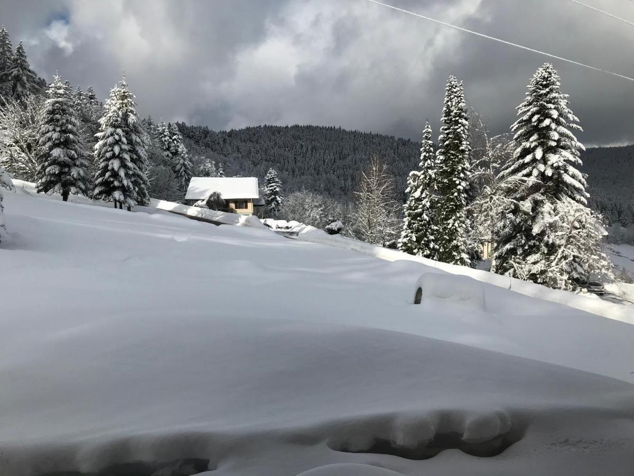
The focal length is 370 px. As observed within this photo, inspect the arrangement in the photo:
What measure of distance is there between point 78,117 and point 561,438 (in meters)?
40.6

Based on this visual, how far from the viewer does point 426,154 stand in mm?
25625

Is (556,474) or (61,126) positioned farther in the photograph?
(61,126)

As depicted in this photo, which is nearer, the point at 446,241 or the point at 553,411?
the point at 553,411

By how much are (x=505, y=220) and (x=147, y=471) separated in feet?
66.9

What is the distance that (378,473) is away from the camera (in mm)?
1672

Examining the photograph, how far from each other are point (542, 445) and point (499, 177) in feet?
71.4

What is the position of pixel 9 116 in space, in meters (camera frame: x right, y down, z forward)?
(-23.10, -9.16, 27.47)

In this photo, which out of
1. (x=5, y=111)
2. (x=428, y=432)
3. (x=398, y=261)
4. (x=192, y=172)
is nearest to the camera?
(x=428, y=432)

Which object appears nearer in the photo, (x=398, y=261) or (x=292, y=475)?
(x=292, y=475)

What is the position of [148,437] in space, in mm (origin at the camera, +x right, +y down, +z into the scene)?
(-966, 1142, 2092)

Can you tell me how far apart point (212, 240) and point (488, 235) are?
15014 millimetres

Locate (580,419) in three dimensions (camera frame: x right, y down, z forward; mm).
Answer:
(1765, 1217, 2449)

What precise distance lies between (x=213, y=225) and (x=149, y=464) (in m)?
18.9

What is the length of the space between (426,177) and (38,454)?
83.2 ft

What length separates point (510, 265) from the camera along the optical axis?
19.0 meters

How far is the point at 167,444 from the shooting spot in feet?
6.80

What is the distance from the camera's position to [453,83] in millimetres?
23469

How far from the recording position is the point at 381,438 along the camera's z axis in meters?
2.23

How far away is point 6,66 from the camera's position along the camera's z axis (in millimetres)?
36281

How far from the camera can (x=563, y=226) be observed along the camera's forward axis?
688 inches

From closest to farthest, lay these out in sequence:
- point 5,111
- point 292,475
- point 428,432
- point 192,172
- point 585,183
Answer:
1. point 292,475
2. point 428,432
3. point 585,183
4. point 5,111
5. point 192,172

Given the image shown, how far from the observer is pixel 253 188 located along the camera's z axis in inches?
1983
